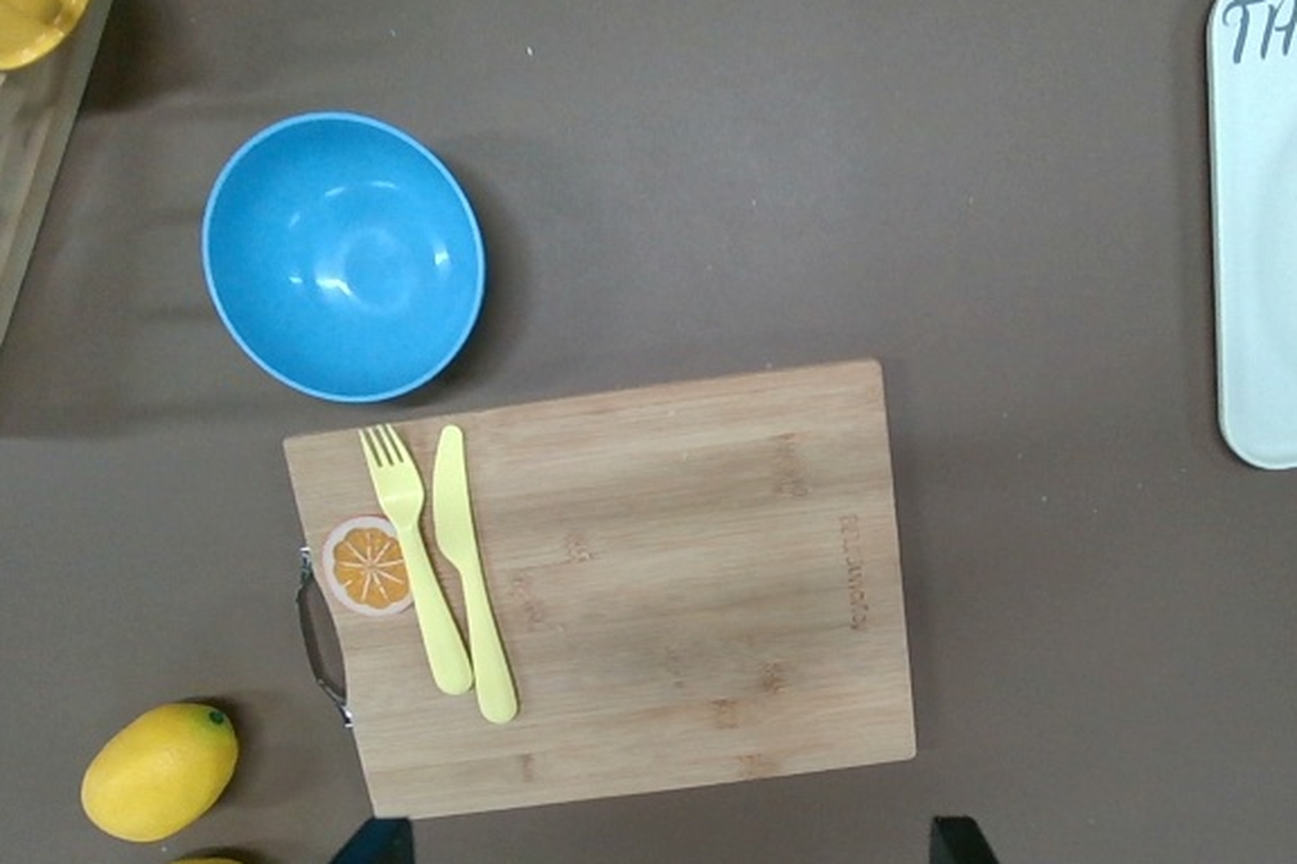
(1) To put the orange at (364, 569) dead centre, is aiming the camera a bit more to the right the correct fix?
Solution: No.
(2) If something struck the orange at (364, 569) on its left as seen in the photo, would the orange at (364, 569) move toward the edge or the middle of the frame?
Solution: The middle.
